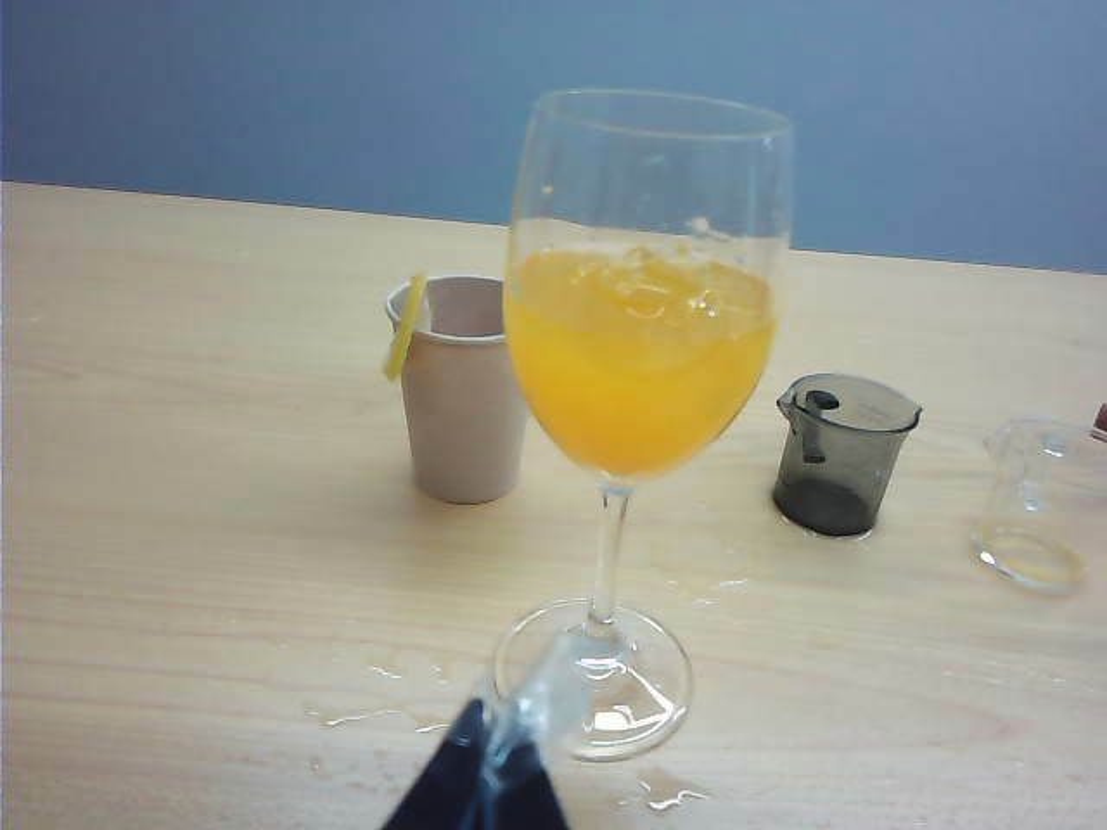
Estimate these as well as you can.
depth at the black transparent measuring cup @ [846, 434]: 13.7 inches.
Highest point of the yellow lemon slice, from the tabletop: 4.3 inches.
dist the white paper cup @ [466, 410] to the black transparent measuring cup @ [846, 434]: 6.6 inches.
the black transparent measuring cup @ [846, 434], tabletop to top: 2.4 inches.
